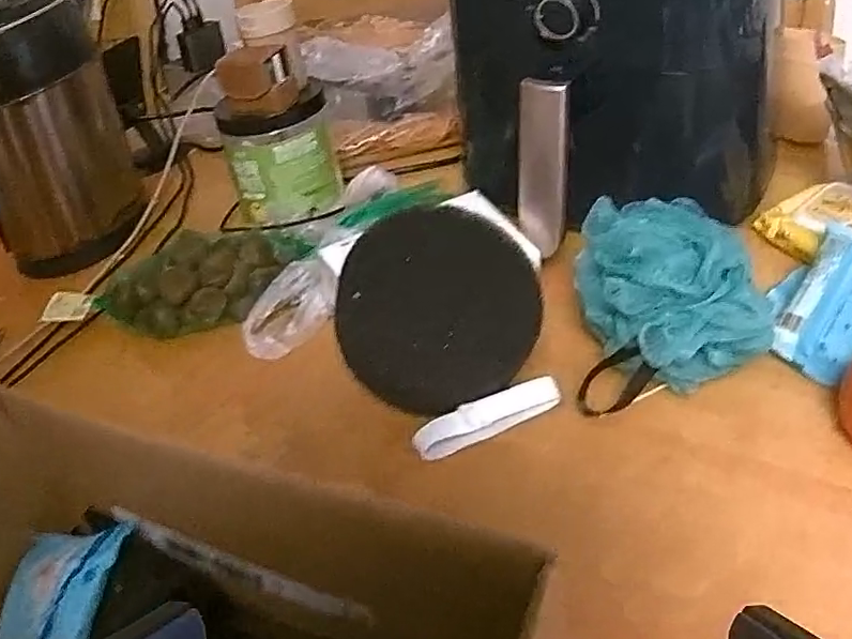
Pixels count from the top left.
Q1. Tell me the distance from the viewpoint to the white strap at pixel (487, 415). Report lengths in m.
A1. 0.489 metres.

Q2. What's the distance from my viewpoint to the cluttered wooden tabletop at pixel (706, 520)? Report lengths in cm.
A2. 43.3 centimetres.

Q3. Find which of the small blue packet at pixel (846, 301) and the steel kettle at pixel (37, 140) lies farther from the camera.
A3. The steel kettle.

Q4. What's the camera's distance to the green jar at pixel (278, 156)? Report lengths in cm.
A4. 63.5 centimetres.

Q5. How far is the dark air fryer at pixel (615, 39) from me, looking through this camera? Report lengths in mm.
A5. 501 millimetres.

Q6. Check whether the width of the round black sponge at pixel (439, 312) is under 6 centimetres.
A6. No.

